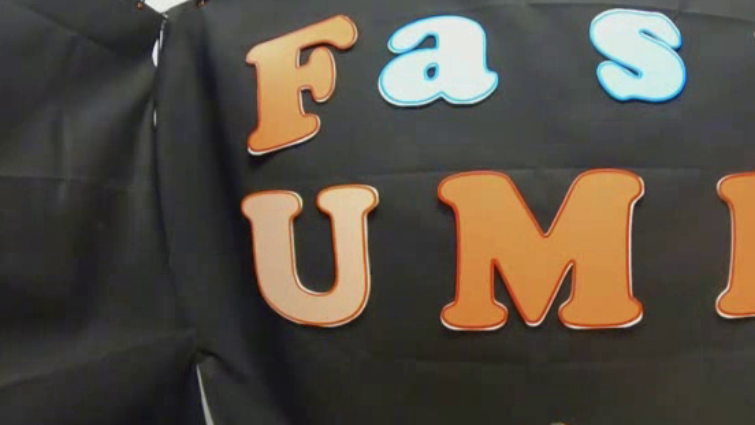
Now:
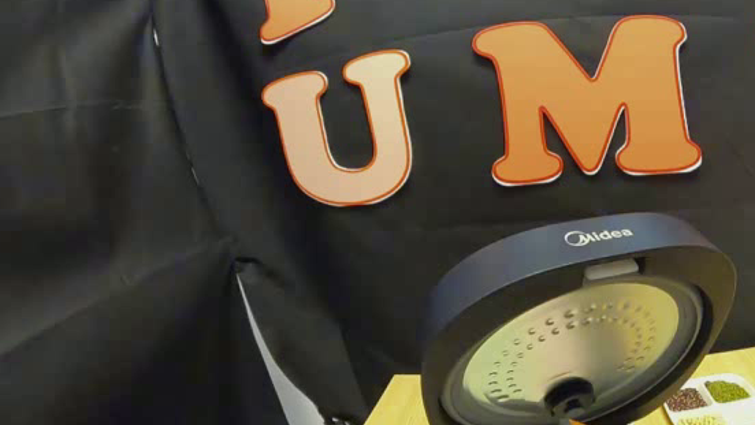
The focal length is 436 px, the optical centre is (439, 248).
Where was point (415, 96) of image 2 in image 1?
[379, 233]
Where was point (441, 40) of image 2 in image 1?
[410, 180]
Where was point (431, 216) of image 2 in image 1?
[382, 345]
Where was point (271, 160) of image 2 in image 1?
[242, 268]
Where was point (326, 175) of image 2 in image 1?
[290, 293]
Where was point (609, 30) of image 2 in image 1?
[568, 185]
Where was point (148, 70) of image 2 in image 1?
[142, 152]
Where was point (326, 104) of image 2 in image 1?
[298, 226]
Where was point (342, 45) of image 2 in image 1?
[320, 170]
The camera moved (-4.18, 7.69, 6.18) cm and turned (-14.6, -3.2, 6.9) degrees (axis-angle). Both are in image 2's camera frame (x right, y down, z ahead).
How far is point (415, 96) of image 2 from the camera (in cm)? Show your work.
Same point in image 1: (379, 233)
Lens distortion: too large to triangulate
Depth ≈ 75.3 cm
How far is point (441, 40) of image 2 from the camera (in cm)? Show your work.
Same point in image 1: (410, 180)
Lens distortion: too large to triangulate
Depth ≈ 70.7 cm
